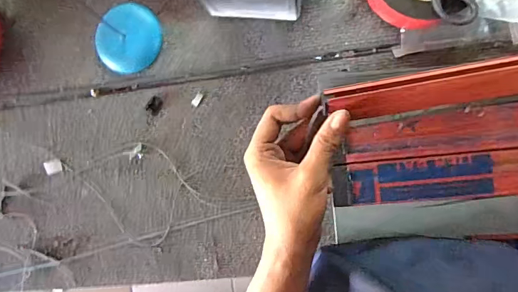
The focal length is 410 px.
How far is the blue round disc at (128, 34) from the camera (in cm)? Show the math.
Endpoints: (128, 2), (128, 76)
True size ≈ 9.4 cm
Apparent size = 76 − 2 = 74 px
Depth = focal length × true size / apparent size = 410 × 9.4 / 74 = 52.1 cm
